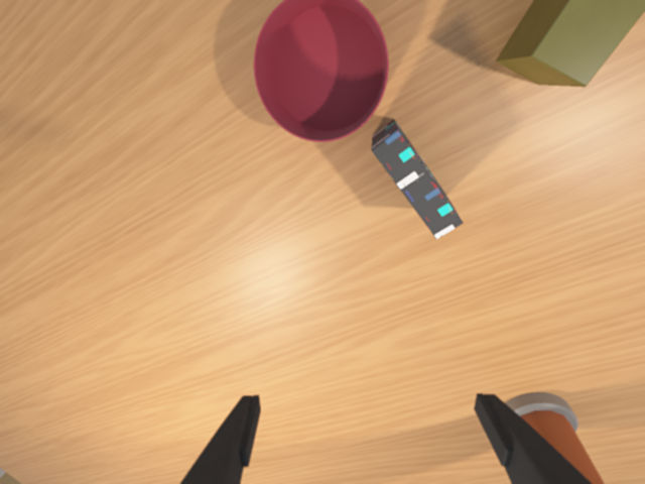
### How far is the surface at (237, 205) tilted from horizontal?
0 deg

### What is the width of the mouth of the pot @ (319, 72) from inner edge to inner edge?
11 cm

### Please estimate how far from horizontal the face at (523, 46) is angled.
90 deg

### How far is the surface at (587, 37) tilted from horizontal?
0 deg

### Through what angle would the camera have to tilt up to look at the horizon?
62 deg

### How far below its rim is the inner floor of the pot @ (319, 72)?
5 cm

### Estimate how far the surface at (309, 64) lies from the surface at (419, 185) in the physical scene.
15 cm

